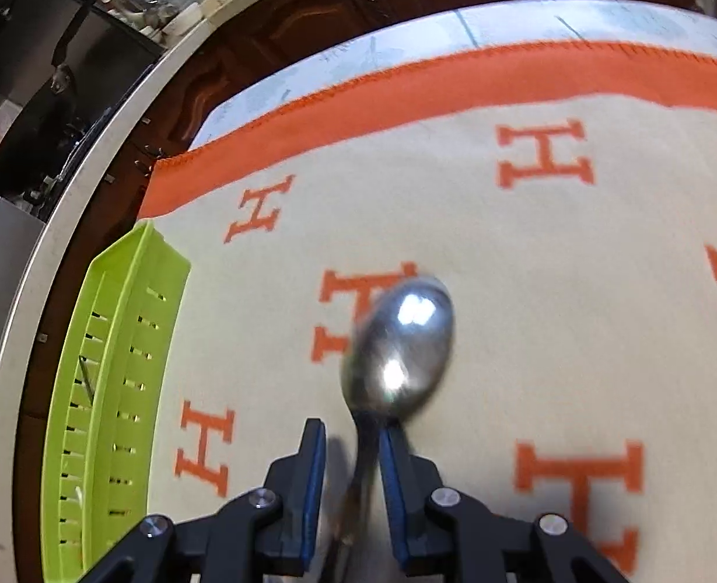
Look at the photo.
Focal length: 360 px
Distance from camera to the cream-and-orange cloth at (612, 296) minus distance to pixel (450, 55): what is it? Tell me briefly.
Around -4.3 inches, I think.
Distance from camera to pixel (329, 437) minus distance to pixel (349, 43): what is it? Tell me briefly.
Around -7.3 inches, I think.
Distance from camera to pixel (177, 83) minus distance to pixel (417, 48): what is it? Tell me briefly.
Around 10.6 inches, I think.
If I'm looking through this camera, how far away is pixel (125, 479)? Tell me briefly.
Maybe 6.2 inches.
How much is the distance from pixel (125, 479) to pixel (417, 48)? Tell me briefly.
They're about 15.2 inches apart.
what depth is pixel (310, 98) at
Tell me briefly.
I'd say 10.7 inches.
